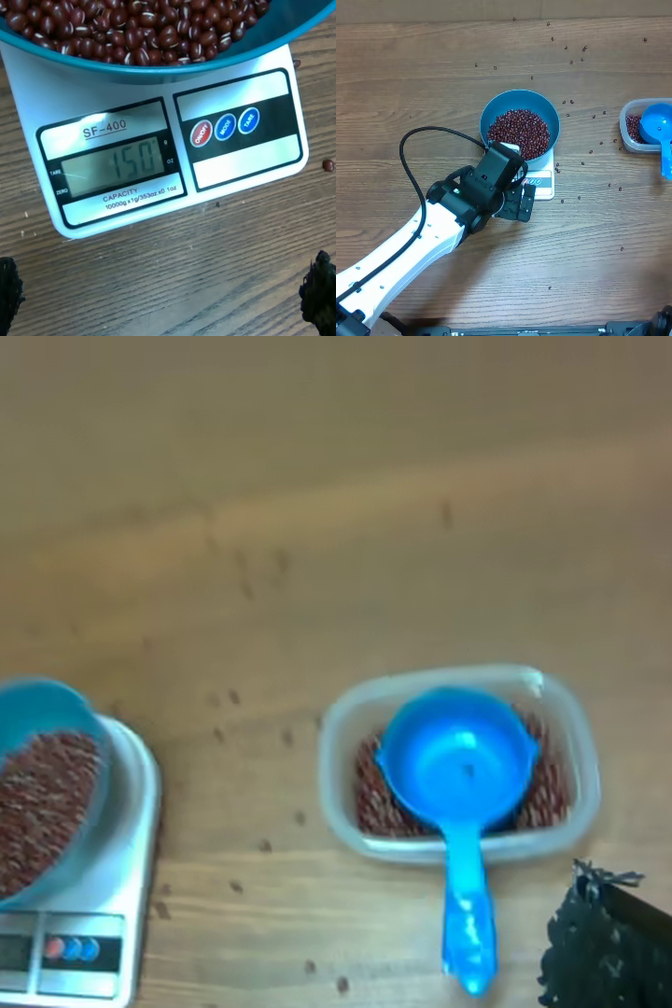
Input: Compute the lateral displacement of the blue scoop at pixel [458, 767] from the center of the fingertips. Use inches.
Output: 5.1 to the right
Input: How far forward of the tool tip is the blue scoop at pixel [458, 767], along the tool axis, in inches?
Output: 11.0
